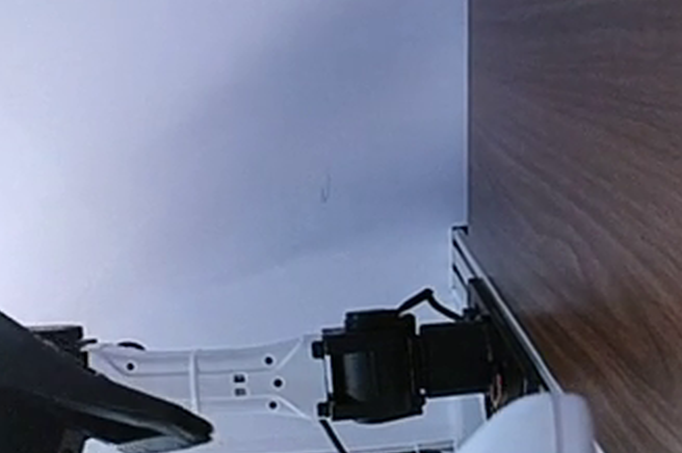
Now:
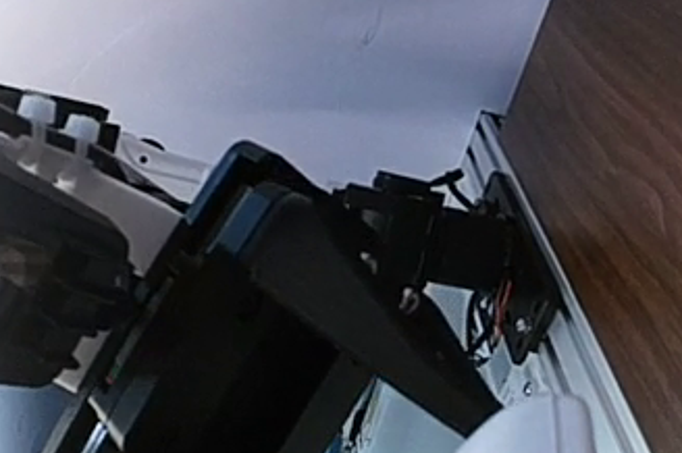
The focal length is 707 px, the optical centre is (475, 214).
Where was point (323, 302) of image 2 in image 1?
[117, 405]
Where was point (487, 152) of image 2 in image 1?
[465, 263]
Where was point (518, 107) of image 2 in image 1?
[473, 212]
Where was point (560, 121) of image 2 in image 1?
[499, 212]
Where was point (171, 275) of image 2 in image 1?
moved
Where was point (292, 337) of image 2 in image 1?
moved
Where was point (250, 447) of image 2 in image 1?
moved
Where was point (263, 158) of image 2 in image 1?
moved
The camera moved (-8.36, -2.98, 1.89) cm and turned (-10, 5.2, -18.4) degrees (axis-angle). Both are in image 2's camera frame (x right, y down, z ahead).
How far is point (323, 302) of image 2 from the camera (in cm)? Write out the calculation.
Same point in image 1: (117, 405)
Lens distortion: too large to triangulate
Depth by eye ~ 13.8 cm
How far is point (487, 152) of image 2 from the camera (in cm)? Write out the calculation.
Same point in image 1: (465, 263)
Lens distortion: small
Without the rotation = (465, 263) rotated by (10, -5.2, 18.4) degrees = (406, 125)
Parallax in x = 406 - 487 = -81 px
Pixels from centre = 406 - 475 = -69 px
Depth = (focal length * move right - pixels from centre * move ahead) / parallax = (707 * (-8.36) - (-69) * 1.89) / (-81) = (-5910.52 - (-130.41)) / (-81) = -5780.11 / (-81) = 71.4 cm
